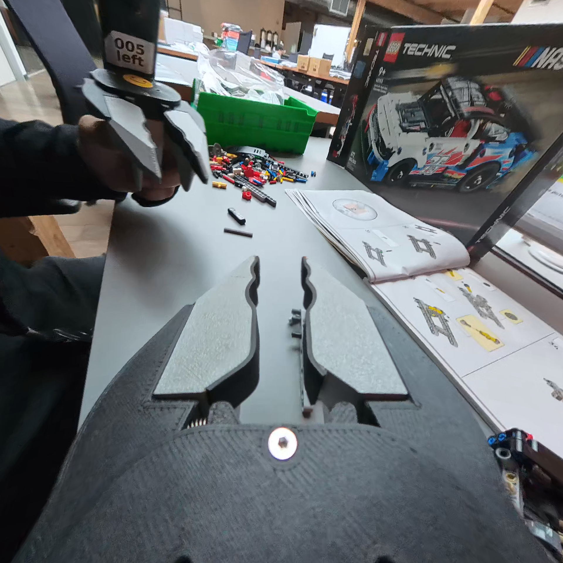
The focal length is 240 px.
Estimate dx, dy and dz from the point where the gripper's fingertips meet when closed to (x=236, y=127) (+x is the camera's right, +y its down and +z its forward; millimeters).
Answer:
(-105, -348, 402)

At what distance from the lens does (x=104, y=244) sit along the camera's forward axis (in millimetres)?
1247

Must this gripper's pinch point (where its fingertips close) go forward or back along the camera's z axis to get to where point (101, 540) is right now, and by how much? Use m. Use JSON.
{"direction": "back", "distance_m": 0.115}

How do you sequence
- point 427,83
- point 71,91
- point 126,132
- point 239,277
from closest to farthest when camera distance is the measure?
point 239,277, point 126,132, point 427,83, point 71,91

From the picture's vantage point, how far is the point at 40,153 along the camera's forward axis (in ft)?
0.853

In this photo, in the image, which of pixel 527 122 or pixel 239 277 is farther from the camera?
pixel 527 122

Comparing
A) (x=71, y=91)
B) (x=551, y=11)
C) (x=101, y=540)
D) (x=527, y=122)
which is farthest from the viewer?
(x=551, y=11)

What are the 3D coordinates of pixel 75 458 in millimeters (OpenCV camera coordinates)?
(-44, 38, 51)

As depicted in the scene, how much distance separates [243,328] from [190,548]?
0.053 m

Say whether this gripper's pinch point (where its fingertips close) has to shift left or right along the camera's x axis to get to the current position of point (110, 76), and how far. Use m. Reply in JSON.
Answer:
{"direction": "left", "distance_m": 0.160}

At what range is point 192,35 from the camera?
284.6 cm

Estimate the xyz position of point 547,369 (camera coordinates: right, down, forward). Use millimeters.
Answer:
(269, 89, 239)

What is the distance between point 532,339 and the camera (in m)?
0.266

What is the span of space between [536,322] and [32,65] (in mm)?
6612

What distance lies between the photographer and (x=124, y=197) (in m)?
0.330

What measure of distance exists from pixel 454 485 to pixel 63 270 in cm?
47.9

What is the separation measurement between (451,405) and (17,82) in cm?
570.4

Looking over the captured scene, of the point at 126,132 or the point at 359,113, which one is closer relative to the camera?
the point at 126,132

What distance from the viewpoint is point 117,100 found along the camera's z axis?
0.665ft

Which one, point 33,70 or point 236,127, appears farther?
point 33,70

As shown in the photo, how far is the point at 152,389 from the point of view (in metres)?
0.064

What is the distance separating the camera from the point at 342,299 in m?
0.099

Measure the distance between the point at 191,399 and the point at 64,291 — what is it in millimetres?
383

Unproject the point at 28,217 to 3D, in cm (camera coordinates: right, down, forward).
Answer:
(-80.6, -20.3, 75.1)

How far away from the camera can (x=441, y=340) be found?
0.240 metres

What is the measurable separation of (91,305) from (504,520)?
424 mm

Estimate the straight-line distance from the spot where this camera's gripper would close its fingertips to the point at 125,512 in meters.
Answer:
0.127
